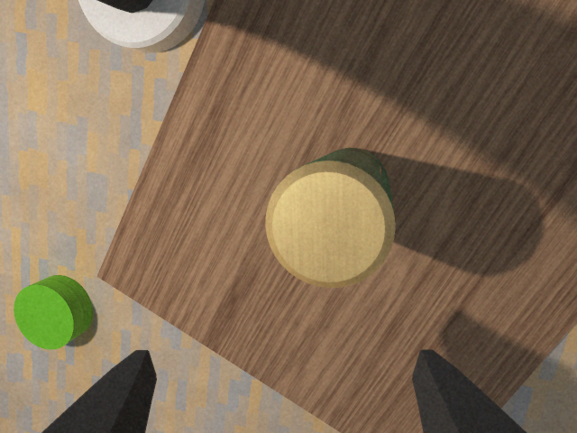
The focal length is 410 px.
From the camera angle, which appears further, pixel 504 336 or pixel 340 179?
pixel 504 336

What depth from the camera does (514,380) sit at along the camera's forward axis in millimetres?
293

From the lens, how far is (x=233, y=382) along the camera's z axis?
348 millimetres

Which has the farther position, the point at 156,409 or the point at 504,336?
the point at 156,409

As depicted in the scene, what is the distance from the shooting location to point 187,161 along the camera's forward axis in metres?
0.313

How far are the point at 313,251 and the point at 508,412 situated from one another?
24.3cm

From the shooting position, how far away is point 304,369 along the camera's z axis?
1.076 feet

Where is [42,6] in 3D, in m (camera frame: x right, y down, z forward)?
(-0.190, -0.162, 0.316)

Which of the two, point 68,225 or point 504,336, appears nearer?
point 504,336

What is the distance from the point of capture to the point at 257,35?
0.283 meters

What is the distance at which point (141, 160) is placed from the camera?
1.065 feet

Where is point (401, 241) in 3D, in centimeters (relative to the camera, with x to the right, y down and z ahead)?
(8.1, 1.8, 29.1)

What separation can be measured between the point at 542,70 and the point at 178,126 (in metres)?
0.248

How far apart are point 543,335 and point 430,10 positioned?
0.230 meters

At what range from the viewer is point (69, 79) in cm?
32.4

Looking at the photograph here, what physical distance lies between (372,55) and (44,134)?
27.0cm

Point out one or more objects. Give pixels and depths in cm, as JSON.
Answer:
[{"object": "cylinder", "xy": [53, 311], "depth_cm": 34.4}, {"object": "can", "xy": [333, 219], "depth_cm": 16.1}]

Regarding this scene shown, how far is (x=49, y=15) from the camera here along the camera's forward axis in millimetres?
317
